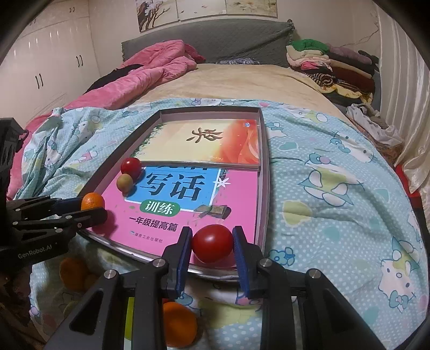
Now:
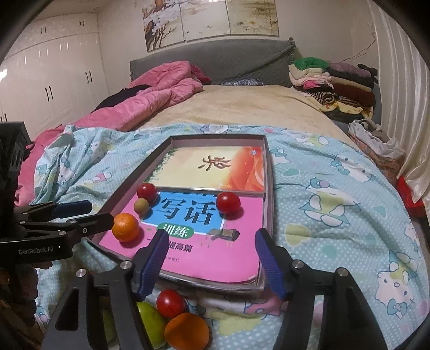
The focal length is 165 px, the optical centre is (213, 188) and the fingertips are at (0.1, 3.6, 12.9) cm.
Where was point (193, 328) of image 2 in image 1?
[179, 321]
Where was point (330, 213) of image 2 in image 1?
[332, 192]
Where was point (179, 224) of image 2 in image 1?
[164, 201]
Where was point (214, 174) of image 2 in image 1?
[204, 147]
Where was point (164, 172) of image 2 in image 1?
[151, 147]
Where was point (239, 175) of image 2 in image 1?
[231, 147]
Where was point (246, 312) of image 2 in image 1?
[238, 303]
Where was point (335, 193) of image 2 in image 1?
[337, 170]
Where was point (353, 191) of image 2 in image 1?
[355, 170]
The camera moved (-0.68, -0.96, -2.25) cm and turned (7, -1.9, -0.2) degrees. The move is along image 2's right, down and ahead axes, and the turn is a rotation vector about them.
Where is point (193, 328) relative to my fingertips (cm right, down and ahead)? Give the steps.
Match in image 1: (179, 321)
Lens distortion: too large to triangulate
Depth by eye: about 10.1 cm
Right of the camera: about -1.7 cm
Down from the camera: about 11.7 cm
From the fingertips = (right, down, depth) - fingertips = (-1.7, 11.7, 10.1) - (0.1, 3.6, 12.9) = (-1.8, 8.1, -2.8) cm
Between the fingers? no
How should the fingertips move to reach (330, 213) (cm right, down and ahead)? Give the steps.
Match in image 1: (332, 192)
Lens distortion: too large to triangulate
Depth by eye: about 17.8 cm
Right of the camera: about 15.7 cm
Down from the camera: about 3.4 cm
From the fingertips = (right, down, depth) - fingertips = (15.7, 3.4, 17.8) - (0.1, 3.6, 12.9) = (15.6, -0.2, 4.9) cm
Between the fingers? no
